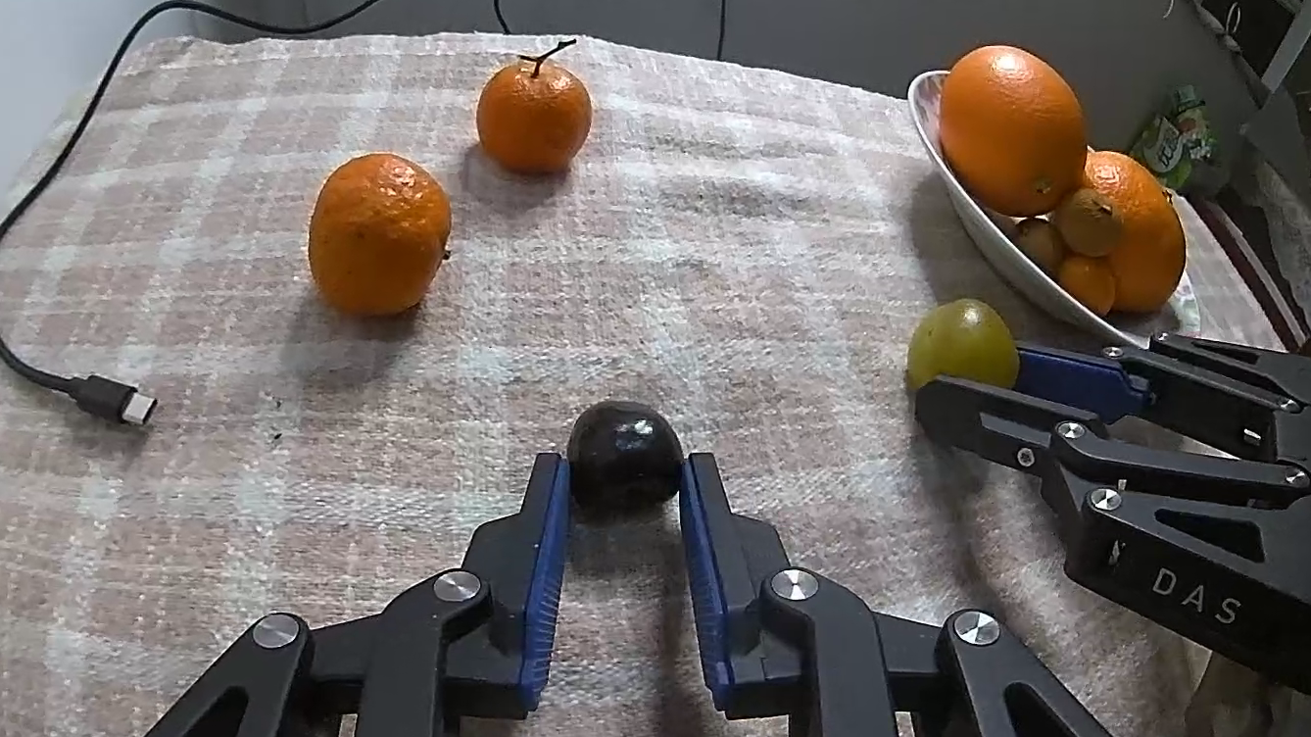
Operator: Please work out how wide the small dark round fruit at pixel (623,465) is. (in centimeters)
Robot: 2 cm
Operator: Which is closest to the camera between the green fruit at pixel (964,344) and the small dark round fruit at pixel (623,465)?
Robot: The small dark round fruit
